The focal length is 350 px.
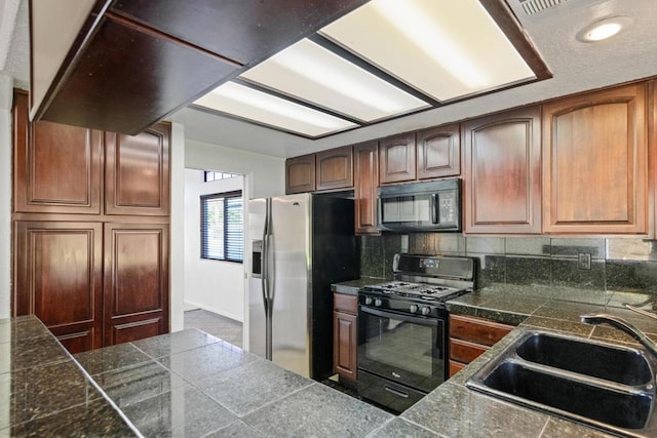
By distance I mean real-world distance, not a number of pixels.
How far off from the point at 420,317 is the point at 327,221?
3.89 feet

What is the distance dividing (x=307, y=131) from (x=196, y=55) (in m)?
2.15

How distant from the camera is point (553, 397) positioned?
129 cm

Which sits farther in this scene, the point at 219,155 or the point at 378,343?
the point at 219,155

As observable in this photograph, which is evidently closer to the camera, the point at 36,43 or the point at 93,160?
the point at 36,43

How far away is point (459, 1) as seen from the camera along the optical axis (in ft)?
3.95

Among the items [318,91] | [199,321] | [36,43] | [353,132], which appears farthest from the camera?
[199,321]

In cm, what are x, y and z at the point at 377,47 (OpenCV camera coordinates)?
(21, -74, 149)

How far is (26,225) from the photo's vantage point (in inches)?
80.6

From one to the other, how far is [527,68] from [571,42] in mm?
249

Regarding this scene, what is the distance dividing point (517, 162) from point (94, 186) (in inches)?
113

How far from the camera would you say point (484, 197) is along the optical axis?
2.49 meters

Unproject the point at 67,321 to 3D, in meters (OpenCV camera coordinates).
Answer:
(-1.65, 0.65, 2.18)

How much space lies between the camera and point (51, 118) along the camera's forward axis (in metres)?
1.13

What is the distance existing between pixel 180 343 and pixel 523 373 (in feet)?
4.64

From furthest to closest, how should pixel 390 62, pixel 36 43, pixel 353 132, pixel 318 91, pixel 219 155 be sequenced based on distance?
pixel 219 155, pixel 353 132, pixel 318 91, pixel 390 62, pixel 36 43

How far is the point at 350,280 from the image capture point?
132 inches

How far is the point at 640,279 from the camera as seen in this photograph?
210cm

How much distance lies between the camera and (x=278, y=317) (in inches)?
127

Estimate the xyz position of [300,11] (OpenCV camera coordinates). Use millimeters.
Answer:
(-54, -393, 656)

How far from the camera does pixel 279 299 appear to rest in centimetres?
322

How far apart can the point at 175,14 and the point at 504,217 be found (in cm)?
233
